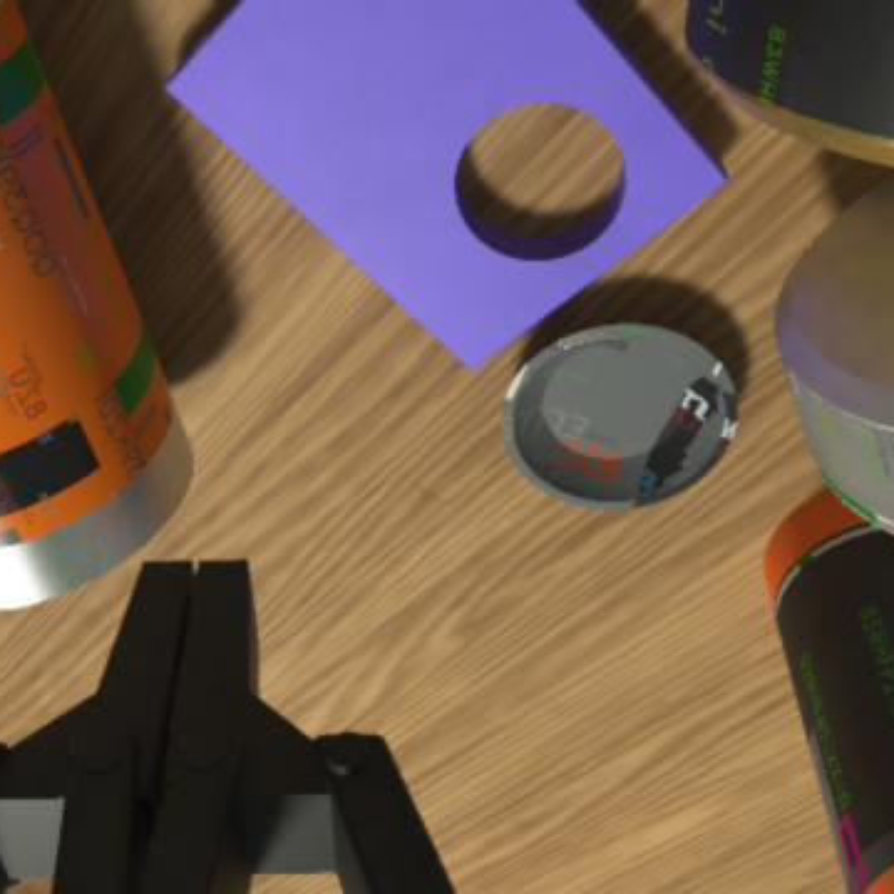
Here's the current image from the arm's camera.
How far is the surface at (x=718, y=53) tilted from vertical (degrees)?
18 deg
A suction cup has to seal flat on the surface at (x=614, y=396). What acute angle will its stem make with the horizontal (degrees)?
90 deg
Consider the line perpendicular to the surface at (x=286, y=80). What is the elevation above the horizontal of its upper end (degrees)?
90 deg
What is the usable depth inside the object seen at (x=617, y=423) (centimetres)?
0.8 cm
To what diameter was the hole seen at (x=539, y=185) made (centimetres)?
3.3 cm
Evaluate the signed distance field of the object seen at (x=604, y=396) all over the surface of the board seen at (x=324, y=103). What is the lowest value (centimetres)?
0.6 cm
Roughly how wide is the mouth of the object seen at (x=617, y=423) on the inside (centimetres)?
4.7 cm
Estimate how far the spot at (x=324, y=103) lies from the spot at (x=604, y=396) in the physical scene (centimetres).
9.4 cm
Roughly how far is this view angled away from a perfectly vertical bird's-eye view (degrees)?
38 deg
